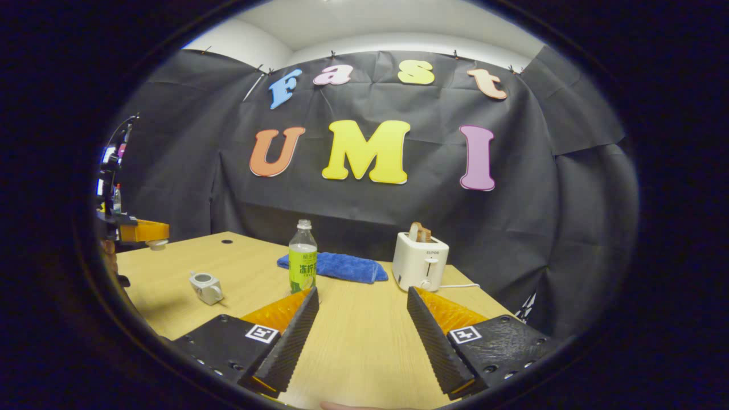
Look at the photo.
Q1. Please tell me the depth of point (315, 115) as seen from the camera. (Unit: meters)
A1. 0.818 meters

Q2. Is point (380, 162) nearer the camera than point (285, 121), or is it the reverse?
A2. Point (380, 162)

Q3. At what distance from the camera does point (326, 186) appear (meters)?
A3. 0.773 meters

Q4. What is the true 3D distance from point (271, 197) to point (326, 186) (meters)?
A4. 0.316 meters

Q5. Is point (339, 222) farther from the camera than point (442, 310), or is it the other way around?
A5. Point (339, 222)

